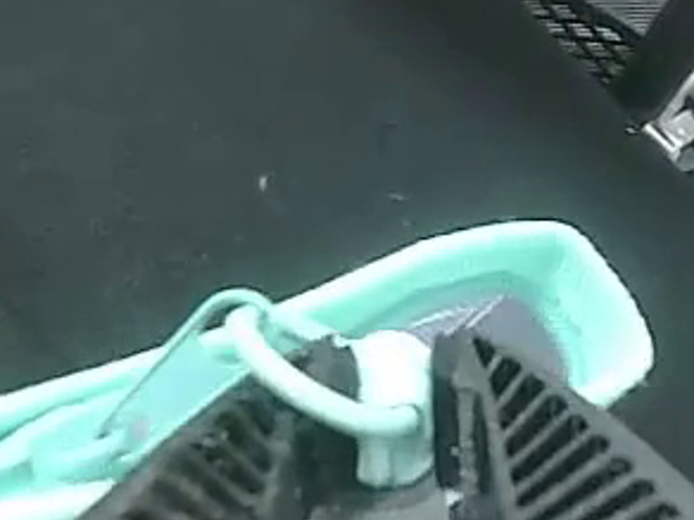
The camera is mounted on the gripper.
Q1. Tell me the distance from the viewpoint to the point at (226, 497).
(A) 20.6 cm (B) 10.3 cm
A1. B

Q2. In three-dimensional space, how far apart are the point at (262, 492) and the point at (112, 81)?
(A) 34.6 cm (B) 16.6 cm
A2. A

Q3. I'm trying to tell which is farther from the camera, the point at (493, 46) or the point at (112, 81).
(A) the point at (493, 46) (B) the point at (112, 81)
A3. A

